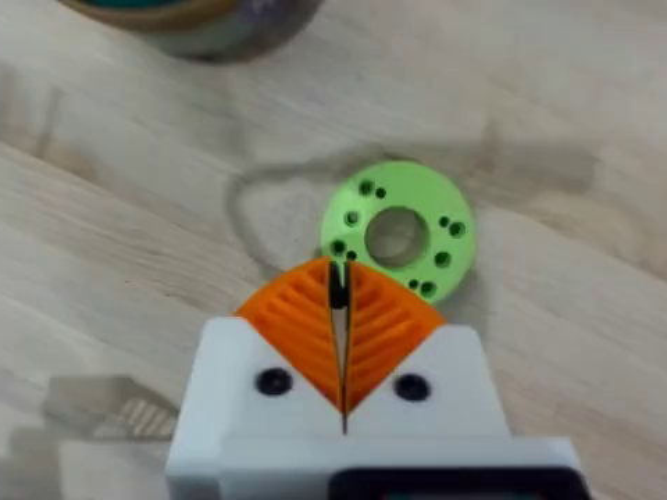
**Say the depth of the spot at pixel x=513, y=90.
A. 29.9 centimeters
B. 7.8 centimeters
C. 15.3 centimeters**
A

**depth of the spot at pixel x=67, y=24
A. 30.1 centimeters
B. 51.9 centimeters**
A

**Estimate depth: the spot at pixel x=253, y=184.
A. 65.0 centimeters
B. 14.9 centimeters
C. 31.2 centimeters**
C

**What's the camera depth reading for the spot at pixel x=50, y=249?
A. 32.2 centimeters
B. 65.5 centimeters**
A

